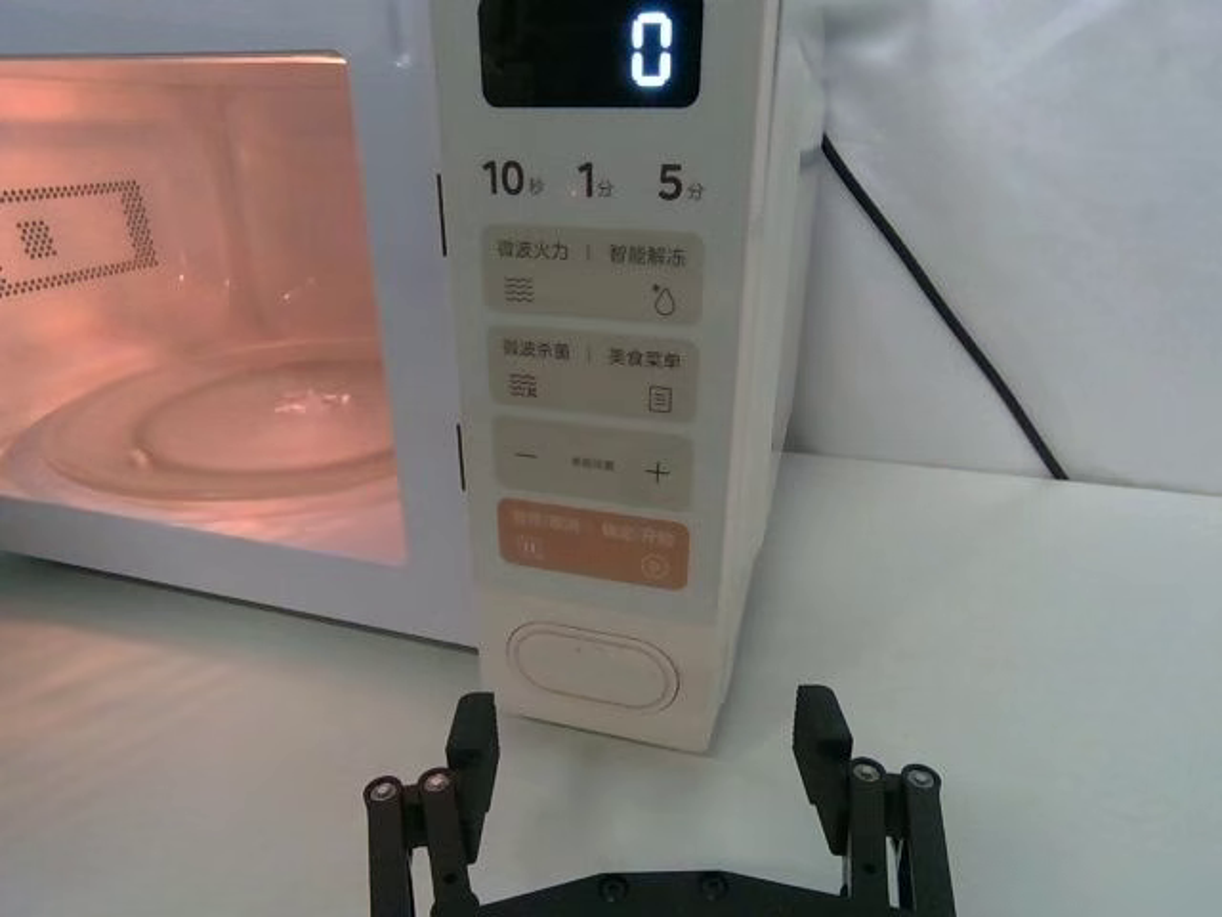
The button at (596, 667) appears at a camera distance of 24.7 cm.
